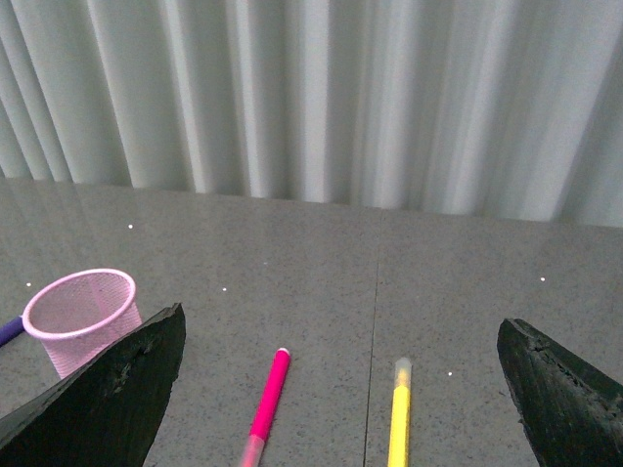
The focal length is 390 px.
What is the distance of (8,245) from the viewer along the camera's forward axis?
1.934 feet

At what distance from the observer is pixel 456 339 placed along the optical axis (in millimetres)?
421

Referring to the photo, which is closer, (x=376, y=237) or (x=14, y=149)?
(x=376, y=237)

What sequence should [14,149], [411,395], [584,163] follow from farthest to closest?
1. [14,149]
2. [584,163]
3. [411,395]

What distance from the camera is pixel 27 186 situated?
2.550 feet

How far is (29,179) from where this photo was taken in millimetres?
807

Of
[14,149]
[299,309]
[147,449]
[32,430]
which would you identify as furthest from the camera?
[14,149]

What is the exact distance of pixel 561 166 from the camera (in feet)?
2.001

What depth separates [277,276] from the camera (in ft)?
1.703

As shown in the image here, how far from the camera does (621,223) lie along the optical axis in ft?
2.088

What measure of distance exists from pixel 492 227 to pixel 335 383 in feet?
1.374

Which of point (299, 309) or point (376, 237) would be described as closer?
point (299, 309)

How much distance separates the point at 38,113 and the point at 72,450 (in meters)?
0.866

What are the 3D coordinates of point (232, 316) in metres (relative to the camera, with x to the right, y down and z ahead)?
(-0.092, 0.096, 0.453)

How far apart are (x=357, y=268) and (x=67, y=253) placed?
0.425 meters

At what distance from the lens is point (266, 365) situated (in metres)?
0.390

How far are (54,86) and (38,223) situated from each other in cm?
24.7

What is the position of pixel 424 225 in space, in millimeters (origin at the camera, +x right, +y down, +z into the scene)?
(189, -14, 650)

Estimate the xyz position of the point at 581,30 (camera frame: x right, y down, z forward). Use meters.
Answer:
(0.370, -0.278, 0.533)

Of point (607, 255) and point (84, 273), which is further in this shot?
point (607, 255)

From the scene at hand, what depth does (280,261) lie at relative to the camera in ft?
1.809

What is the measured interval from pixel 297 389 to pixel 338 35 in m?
0.499

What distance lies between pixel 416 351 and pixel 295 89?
0.467 meters
